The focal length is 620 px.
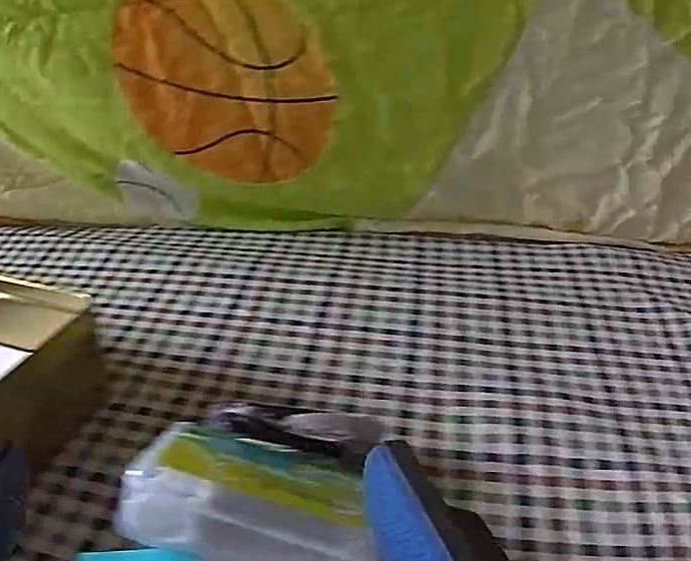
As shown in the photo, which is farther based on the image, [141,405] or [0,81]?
[0,81]

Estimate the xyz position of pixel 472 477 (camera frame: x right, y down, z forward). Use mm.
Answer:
(56, 81, 248)

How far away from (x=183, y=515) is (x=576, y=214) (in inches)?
14.68

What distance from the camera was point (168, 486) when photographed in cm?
16.6

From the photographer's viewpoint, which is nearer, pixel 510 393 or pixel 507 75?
pixel 510 393

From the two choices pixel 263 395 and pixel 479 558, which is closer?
pixel 479 558

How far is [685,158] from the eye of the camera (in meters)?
0.412

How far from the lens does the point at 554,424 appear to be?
27.6 centimetres

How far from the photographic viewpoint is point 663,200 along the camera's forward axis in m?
0.428

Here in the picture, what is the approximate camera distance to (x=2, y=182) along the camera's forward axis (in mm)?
455

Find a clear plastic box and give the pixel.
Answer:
(257, 501)

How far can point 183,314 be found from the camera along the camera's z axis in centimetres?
36.4

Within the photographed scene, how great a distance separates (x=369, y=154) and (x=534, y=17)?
0.152m

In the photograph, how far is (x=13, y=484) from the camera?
0.092 metres

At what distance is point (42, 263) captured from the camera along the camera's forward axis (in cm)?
42.1

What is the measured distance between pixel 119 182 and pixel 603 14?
381 mm

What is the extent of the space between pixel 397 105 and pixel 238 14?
0.396 feet

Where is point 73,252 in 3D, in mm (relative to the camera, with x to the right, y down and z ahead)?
(-205, -22, 434)
